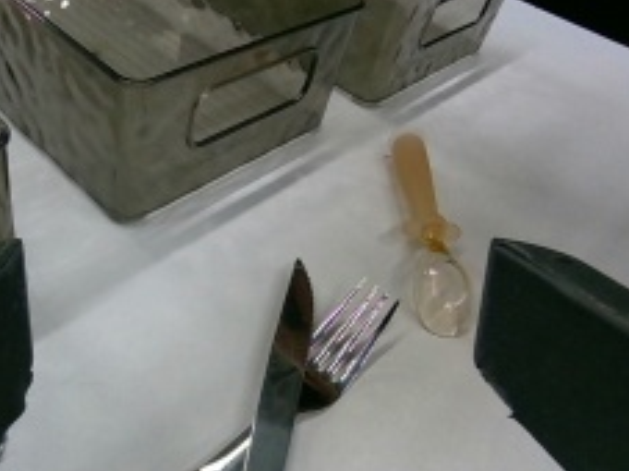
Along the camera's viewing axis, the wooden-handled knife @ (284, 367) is 229 millimetres out.
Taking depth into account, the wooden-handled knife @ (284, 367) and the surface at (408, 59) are 234 millimetres apart.
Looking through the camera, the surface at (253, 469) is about 199 millimetres away.
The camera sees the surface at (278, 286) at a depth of 266 millimetres.
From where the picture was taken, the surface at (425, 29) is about 378 millimetres away.
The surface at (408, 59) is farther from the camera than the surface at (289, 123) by 60 millimetres.
